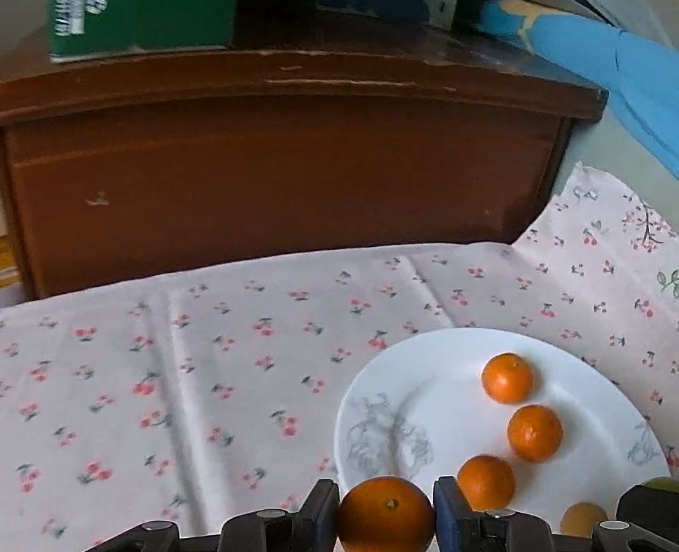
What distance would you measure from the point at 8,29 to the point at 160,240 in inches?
19.20

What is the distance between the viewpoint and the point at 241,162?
35.0 cm

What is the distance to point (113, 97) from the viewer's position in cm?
28.2

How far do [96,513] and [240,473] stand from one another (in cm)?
8.0

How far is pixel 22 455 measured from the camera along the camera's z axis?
24.1 cm

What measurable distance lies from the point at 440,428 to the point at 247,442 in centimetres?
11.0

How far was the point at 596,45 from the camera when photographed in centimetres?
39.6

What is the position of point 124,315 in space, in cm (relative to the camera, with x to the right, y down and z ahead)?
(-14.8, 2.2, 33.8)

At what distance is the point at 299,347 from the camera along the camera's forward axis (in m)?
0.331

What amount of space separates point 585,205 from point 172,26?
0.348 m

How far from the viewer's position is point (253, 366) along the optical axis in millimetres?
315

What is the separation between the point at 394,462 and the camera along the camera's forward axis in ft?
0.851

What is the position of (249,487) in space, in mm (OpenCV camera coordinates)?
(-47, 105, 246)

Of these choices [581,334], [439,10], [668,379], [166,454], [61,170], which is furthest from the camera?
[439,10]

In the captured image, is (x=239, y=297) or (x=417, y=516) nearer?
(x=417, y=516)

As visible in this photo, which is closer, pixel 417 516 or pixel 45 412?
pixel 417 516

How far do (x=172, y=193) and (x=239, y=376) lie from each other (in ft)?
0.446

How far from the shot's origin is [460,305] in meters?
0.387

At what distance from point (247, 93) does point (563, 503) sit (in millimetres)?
303

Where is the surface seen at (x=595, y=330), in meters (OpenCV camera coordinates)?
(0.205, 0.039, 0.383)

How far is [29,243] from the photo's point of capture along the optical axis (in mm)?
328

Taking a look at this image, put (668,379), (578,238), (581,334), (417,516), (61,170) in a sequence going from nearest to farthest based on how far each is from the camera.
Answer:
(417,516)
(61,170)
(668,379)
(581,334)
(578,238)

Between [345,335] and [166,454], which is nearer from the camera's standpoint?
[166,454]
